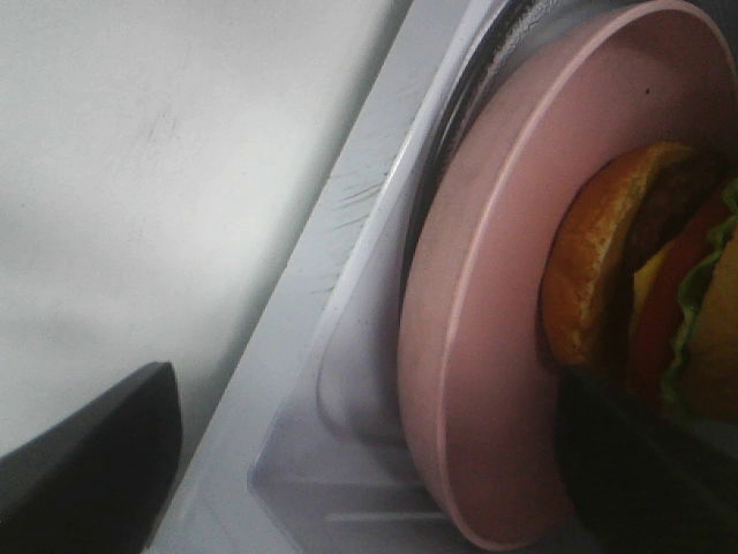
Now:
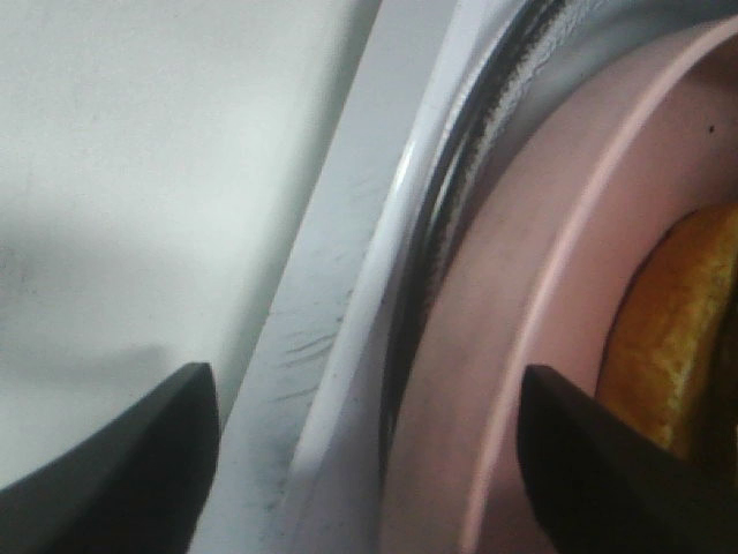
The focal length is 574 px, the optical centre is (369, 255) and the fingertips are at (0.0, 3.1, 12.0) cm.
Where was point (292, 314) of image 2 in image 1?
[348, 175]
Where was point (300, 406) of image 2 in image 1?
[354, 229]
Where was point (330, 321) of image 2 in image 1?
[378, 176]
